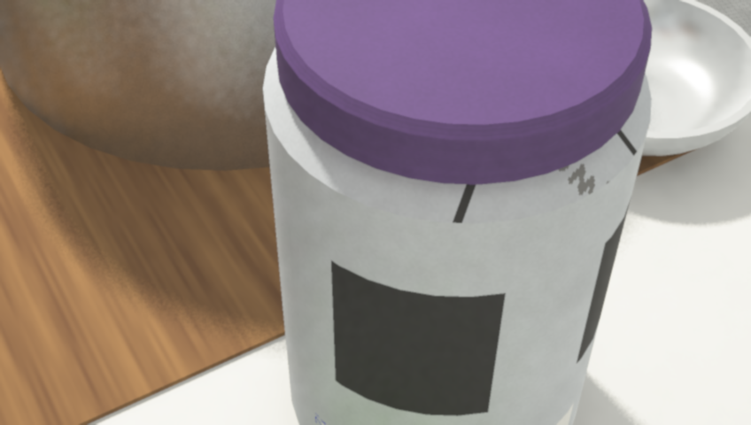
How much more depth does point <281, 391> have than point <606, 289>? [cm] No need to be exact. The gap is 6 cm.
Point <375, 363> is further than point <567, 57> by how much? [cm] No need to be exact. It's 4 cm farther away.
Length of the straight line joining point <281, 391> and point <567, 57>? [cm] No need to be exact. About 15 cm, straight-line.
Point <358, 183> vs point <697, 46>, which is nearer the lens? The closer one is point <358, 183>.
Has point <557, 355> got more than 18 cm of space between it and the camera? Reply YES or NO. YES.
